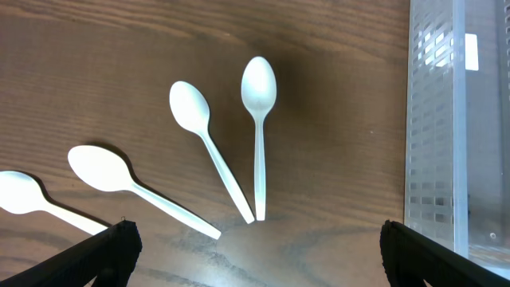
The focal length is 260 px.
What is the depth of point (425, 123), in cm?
24.1
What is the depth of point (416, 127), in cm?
25.8
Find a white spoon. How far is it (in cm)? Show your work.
Location: (259, 80)
Edges: (258, 57), (258, 220)
Apparent span = 220 - 57 = 163 px
Physical span ≈ 17.0 cm
Distance from the camera = focal length × physical span / apparent span = 260 × 17.0 / 163 = 27.1 cm
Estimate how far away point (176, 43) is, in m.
0.290
